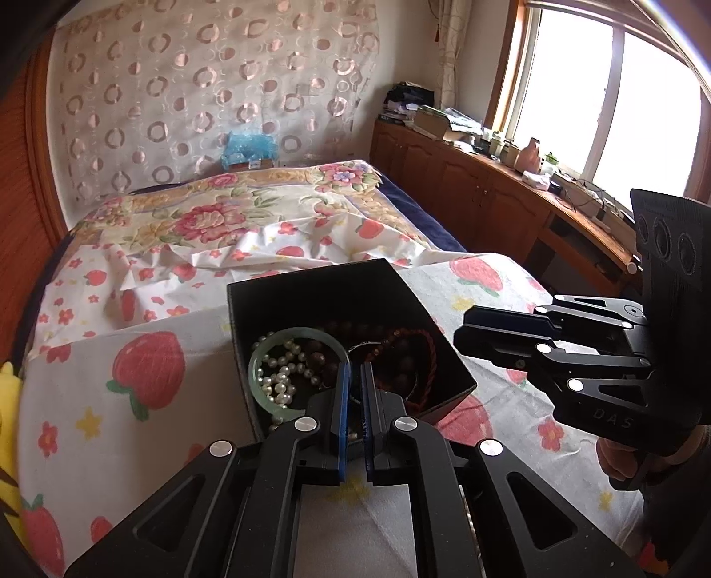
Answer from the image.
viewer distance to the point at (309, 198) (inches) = 40.5
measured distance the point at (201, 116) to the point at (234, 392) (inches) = 74.3
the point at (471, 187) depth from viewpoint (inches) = 51.9
